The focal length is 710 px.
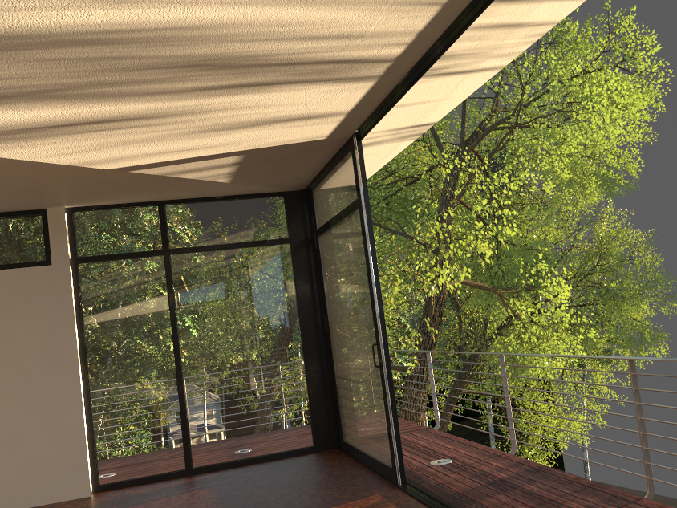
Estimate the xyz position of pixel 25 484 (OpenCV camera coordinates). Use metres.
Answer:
(-2.57, 1.89, 5.98)

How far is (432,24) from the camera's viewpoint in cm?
322

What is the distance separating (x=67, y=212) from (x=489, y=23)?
4382mm

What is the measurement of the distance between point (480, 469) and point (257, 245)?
2959 millimetres

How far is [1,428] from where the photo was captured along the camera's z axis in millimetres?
5997

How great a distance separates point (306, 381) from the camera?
22.0 feet

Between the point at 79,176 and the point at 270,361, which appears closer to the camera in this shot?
the point at 79,176

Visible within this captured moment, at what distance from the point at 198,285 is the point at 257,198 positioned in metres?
0.99

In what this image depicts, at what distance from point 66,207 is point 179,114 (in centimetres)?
329

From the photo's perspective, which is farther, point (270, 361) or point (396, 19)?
point (270, 361)

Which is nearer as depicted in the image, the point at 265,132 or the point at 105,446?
the point at 265,132

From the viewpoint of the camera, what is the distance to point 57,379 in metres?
6.13

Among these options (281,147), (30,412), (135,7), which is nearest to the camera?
(135,7)

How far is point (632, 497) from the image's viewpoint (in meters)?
3.86

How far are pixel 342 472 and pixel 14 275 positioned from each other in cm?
321

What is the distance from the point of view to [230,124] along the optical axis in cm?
397

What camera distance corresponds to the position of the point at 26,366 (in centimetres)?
609

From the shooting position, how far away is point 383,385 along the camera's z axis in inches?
196

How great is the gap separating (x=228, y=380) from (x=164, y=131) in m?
3.33

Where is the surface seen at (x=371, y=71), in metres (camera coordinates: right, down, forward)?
(0.18, -0.95, 3.69)

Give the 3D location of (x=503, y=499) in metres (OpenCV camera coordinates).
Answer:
(0.98, 1.46, 4.18)

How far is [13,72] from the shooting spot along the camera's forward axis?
256 centimetres

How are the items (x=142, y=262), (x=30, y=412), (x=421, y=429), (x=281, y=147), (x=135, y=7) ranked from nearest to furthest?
1. (x=135, y=7)
2. (x=281, y=147)
3. (x=30, y=412)
4. (x=142, y=262)
5. (x=421, y=429)
